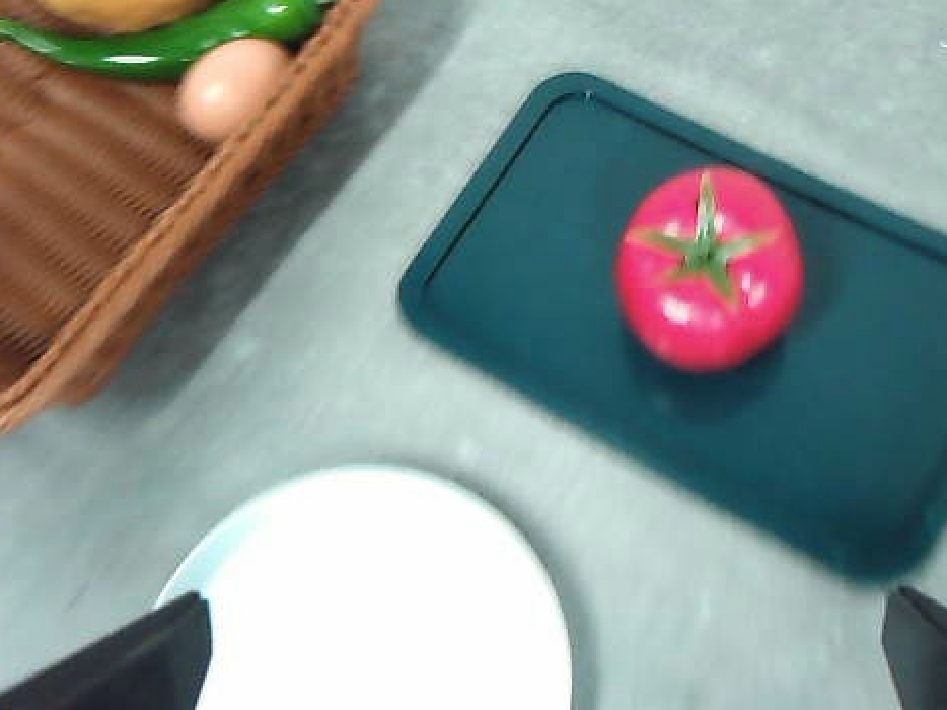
For the tomato at (x=708, y=258), the width is 75 mm.
The depth at the tray at (x=844, y=441) is 395 mm.
The z-distance from the camera to the tomato at (x=708, y=258) is 357 mm.
